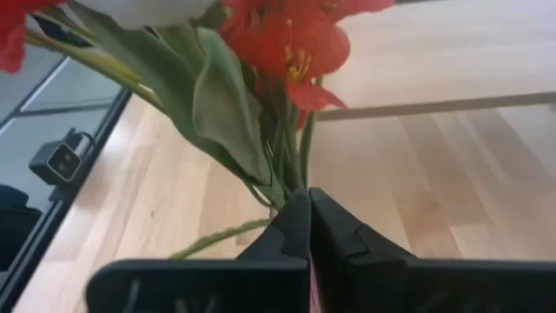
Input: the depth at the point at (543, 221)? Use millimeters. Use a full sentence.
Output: The point at (543, 221) appears at a camera distance of 299 millimeters.
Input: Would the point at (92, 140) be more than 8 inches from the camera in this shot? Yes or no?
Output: Yes
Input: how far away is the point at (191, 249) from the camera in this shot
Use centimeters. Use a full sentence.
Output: Along the camera's viewing axis, the point at (191, 249) is 31.2 centimeters out.
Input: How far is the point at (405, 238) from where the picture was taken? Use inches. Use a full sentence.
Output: From where the picture was taken, the point at (405, 238) is about 11.8 inches away.
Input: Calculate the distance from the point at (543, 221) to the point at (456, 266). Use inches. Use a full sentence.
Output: The estimated distance from the point at (456, 266) to the point at (543, 221) is 14.9 inches.
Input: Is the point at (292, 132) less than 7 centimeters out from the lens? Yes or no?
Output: No
